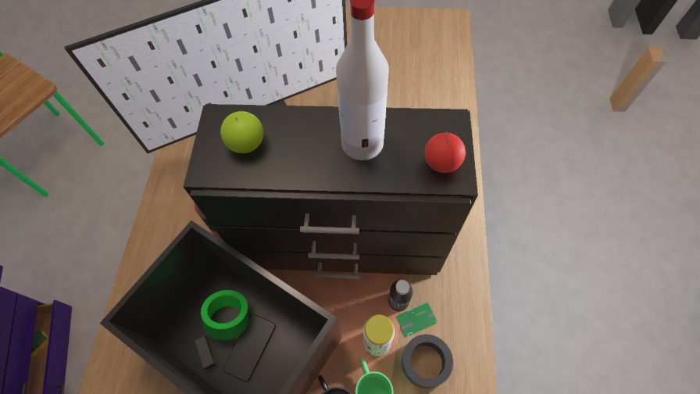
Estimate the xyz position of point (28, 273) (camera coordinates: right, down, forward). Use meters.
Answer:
(-1.542, 0.365, 2.123)

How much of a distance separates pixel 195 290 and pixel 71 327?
1.303m

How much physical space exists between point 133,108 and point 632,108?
2548 mm

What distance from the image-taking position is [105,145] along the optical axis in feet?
8.060

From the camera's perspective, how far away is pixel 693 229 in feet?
7.010

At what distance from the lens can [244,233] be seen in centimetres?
91.4

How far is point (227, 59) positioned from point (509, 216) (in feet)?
5.310

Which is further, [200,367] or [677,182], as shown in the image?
[677,182]

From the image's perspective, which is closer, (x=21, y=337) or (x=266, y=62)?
(x=266, y=62)

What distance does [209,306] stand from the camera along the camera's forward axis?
1.028 m

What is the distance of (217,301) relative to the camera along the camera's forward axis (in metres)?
1.049

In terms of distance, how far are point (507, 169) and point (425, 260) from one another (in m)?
1.490

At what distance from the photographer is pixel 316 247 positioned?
96.7 centimetres

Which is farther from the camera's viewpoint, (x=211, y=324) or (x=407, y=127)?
(x=211, y=324)

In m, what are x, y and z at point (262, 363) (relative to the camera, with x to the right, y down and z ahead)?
(-0.203, 0.383, 1.022)

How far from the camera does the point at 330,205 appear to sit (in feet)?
2.561

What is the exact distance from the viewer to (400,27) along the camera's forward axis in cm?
151.4
